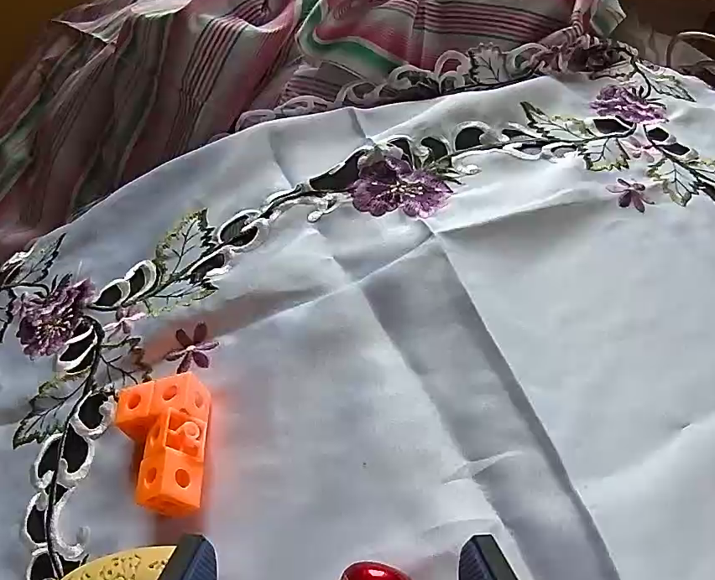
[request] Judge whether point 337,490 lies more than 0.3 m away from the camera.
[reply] no
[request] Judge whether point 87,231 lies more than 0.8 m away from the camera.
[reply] no
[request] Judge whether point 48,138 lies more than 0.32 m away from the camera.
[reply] yes
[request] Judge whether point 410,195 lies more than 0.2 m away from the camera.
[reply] yes
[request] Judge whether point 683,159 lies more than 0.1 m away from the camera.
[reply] yes
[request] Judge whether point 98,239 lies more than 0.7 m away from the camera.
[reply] no
